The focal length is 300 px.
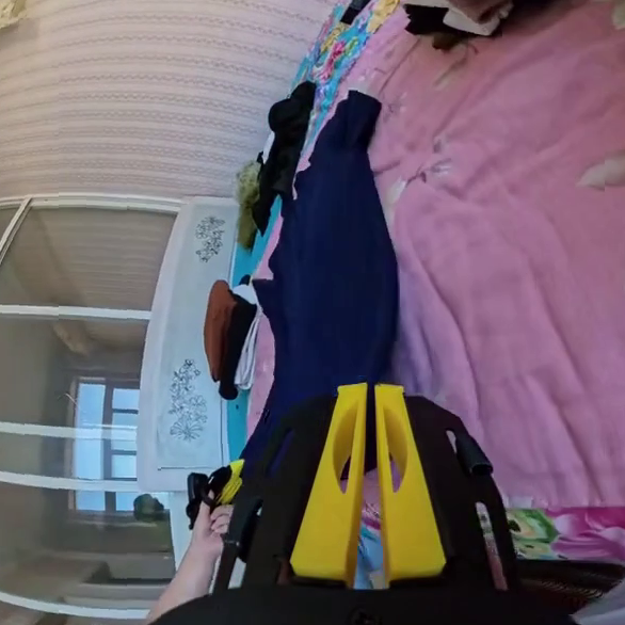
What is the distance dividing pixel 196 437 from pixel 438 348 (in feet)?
4.62

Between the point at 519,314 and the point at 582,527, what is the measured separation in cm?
13.8

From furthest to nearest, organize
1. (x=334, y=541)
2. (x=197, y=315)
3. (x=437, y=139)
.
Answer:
1. (x=197, y=315)
2. (x=437, y=139)
3. (x=334, y=541)

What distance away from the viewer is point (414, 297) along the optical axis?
0.826 ft

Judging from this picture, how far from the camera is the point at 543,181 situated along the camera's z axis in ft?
0.48

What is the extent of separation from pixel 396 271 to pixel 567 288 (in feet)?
0.56

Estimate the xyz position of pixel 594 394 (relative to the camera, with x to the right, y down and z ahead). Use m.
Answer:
(0.133, 0.031, 0.097)

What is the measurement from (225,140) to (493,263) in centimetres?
203.7

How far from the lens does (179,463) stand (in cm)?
124.7

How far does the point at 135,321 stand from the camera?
1.64 meters

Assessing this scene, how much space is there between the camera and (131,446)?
1307 mm

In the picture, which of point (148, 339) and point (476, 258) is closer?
point (476, 258)

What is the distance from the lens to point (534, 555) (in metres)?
0.14

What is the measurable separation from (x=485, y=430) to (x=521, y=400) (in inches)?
1.32

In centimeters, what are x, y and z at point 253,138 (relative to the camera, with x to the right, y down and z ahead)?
(-39.9, -110.6, 178.6)

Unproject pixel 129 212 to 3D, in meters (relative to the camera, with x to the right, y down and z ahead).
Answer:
(-1.352, -0.788, 2.029)

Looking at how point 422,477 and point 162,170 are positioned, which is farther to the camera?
point 162,170

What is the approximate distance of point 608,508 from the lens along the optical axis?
7.9 centimetres

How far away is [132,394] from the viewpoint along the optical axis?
1460mm

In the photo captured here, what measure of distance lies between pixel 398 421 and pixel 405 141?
339 millimetres

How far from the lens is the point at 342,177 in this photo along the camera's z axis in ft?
1.33

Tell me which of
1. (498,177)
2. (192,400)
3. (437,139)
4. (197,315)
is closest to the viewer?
(498,177)

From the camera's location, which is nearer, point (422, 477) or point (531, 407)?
point (422, 477)
